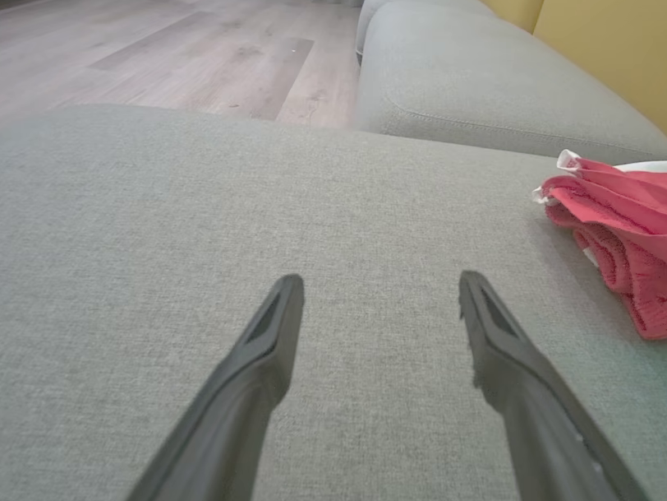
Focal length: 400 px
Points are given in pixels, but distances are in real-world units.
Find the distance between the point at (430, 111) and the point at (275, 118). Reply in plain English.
The distance separating the point at (430, 111) and the point at (275, 118) is roughly 84.7 cm.
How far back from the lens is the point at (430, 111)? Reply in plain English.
In camera coordinates, the point at (430, 111) has a depth of 62.1 cm.
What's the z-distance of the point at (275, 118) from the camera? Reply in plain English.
The scene depth at the point at (275, 118) is 136.4 cm.
